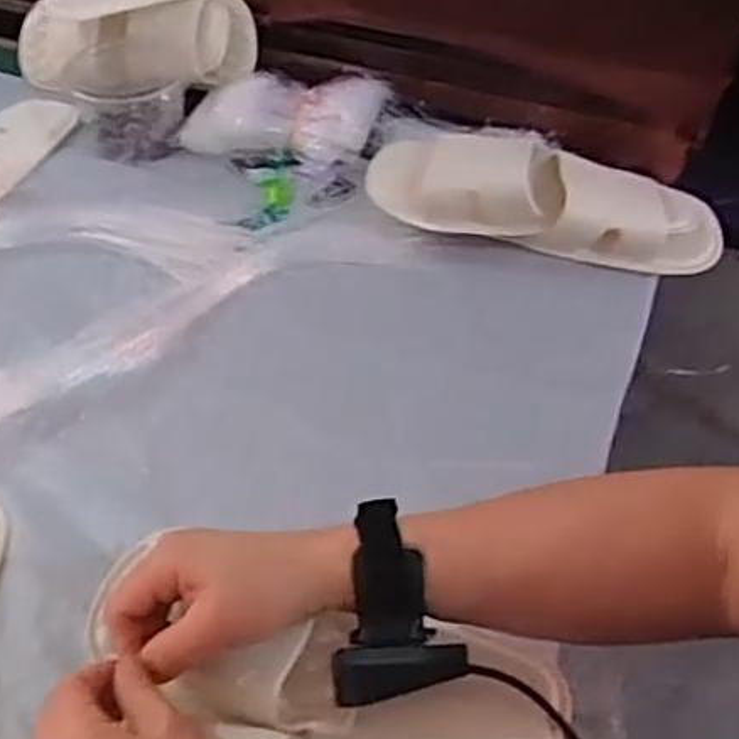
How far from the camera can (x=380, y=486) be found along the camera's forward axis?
0.67 m

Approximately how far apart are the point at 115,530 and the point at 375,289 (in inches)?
11.35

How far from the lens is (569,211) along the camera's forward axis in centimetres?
78.1

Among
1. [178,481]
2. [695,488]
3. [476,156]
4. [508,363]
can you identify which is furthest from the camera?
[476,156]

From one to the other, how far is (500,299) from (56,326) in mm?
353

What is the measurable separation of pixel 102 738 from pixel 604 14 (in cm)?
97.8

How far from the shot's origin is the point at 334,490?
2.177 ft

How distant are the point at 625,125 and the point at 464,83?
0.16 meters

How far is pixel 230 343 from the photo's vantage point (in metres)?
0.73

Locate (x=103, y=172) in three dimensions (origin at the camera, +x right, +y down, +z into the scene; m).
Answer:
(-0.246, -0.182, 0.880)

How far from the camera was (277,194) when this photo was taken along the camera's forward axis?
87.0 centimetres

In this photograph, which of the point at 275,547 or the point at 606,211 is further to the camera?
the point at 606,211

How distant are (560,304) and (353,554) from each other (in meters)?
0.35

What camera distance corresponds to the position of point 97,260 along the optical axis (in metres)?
0.79

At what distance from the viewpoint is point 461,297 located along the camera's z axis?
79.1 cm

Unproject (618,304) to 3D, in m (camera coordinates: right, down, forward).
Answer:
(0.203, -0.053, 0.788)

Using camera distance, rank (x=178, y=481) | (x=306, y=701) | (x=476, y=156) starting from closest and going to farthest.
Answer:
(x=306, y=701) → (x=178, y=481) → (x=476, y=156)

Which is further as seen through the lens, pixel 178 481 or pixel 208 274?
pixel 208 274

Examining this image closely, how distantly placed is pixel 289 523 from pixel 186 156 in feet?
1.33

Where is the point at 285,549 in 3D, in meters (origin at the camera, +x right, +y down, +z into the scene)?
(-0.044, 0.094, 0.508)

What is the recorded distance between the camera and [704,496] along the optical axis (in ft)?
1.58

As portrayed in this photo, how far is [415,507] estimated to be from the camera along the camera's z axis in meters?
0.67

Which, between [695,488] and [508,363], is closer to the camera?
[695,488]
